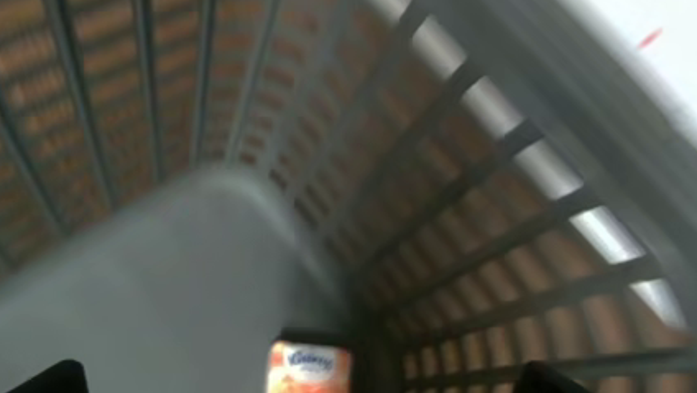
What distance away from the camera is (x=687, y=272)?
20.9 cm

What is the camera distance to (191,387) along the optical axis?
34.5 centimetres

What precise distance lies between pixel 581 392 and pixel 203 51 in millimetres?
246

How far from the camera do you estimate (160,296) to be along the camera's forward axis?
0.362m

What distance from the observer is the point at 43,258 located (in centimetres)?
32.4

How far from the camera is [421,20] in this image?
0.237 m

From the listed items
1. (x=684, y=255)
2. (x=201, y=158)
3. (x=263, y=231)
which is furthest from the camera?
(x=263, y=231)

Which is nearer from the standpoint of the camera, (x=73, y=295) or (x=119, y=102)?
(x=119, y=102)

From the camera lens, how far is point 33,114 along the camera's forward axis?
0.727ft

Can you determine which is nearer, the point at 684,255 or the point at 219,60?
the point at 684,255

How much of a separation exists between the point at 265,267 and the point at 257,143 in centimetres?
9.2

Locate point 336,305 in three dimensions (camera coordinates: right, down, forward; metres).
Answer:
(-0.010, 0.081, 0.398)

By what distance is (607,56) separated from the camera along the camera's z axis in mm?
212

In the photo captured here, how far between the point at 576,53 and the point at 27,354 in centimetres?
34.8

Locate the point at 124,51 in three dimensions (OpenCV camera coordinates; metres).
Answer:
(-0.102, -0.066, 0.233)

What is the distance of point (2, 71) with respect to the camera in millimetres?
192

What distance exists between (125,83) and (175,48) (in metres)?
0.030

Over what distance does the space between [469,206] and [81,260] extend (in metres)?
0.255

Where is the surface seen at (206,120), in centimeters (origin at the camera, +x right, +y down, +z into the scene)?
(-9.1, -4.8, 33.3)

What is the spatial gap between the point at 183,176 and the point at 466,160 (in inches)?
8.16

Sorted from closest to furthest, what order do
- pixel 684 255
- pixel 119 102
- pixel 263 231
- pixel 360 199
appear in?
1. pixel 684 255
2. pixel 119 102
3. pixel 360 199
4. pixel 263 231

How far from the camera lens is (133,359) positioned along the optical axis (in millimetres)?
341

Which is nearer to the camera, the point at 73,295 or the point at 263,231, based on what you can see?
the point at 73,295
